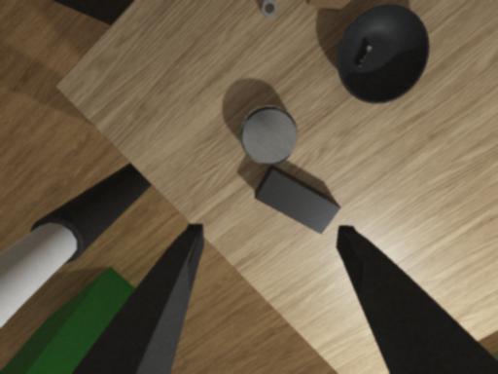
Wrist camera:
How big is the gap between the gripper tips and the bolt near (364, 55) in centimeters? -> 36.0 cm
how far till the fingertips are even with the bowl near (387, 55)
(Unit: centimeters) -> 31.6 cm
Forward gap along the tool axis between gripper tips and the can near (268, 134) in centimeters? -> 28.3 cm
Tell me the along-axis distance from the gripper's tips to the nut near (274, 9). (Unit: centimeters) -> 31.1 cm
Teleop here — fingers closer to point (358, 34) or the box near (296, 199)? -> the box near (296, 199)
